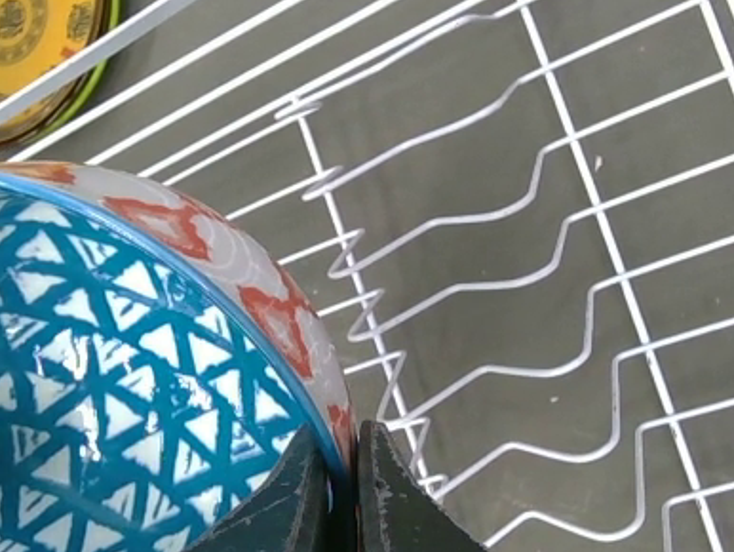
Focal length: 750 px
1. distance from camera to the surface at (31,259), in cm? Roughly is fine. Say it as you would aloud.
sixteen centimetres
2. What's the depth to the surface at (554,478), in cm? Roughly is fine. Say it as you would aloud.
thirty-three centimetres
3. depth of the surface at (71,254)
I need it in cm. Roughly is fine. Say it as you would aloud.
sixteen centimetres
